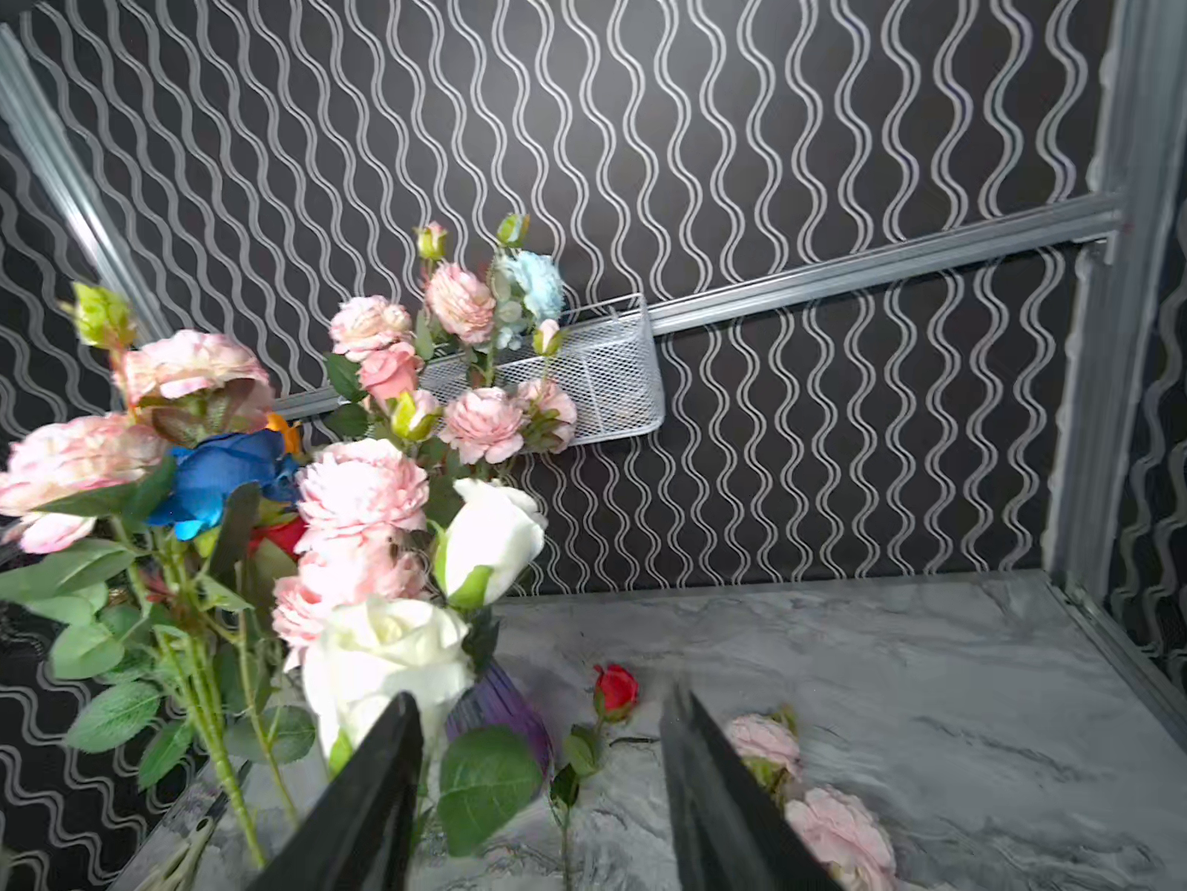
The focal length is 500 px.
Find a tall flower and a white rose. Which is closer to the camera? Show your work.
Tall flower: pixel (88, 453), depth ≈ 23.5 cm
White rose: pixel (385, 647), depth ≈ 15.5 cm
Comparison: 15.5 < 23.5
Closer to the camera: white rose
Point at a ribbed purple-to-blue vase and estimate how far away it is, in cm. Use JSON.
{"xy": [494, 703], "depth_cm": 51.6}
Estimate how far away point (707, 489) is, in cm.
71.0
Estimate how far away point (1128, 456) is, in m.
0.519
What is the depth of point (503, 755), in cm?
20.7
